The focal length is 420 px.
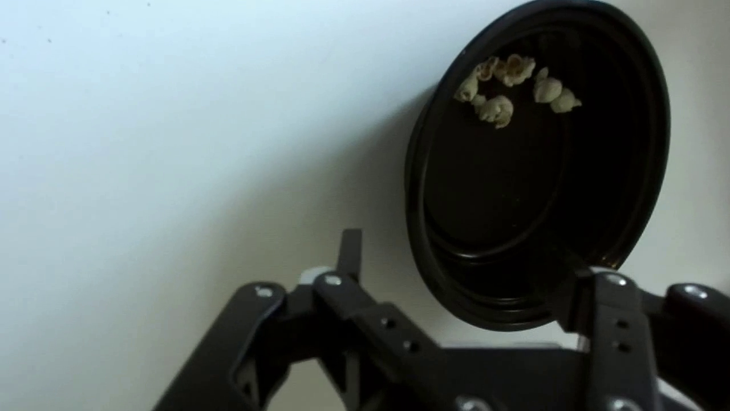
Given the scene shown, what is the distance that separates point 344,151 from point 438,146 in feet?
0.18

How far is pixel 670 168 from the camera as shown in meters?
0.35

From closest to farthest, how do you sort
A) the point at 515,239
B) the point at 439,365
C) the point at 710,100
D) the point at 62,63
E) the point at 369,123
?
the point at 439,365
the point at 62,63
the point at 369,123
the point at 515,239
the point at 710,100

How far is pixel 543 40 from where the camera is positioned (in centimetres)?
21.6

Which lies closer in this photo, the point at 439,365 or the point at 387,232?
the point at 439,365

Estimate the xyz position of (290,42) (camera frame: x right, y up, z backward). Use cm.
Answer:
(-3.8, 8.2, -20.8)

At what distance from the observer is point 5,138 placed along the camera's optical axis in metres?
0.17

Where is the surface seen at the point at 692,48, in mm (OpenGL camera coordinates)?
(250, 123, -323)

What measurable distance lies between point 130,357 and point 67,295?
0.148 ft

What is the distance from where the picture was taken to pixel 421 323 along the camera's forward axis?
11.40 inches

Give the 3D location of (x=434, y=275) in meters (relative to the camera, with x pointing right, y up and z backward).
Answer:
(0.033, -0.033, -0.202)

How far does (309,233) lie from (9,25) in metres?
0.16

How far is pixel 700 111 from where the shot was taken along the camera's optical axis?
34.6 centimetres

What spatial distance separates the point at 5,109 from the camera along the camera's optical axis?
17.2cm

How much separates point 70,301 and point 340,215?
0.14 metres

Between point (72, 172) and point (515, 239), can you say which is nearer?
point (72, 172)

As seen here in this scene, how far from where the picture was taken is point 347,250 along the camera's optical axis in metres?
0.14

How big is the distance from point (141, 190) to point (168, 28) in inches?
2.97

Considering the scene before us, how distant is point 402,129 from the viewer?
244mm

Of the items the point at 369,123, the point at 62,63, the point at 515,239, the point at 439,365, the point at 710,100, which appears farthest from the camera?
the point at 710,100

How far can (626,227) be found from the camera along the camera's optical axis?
245 mm

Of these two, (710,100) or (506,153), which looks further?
(710,100)

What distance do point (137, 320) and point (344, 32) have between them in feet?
0.60
